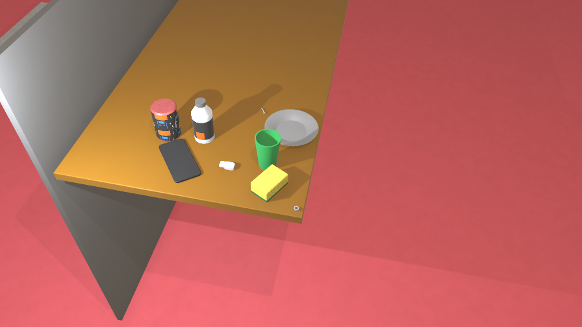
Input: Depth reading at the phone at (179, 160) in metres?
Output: 1.32 m
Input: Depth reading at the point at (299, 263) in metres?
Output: 2.20 m
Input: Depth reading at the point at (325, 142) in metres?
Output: 2.76 m
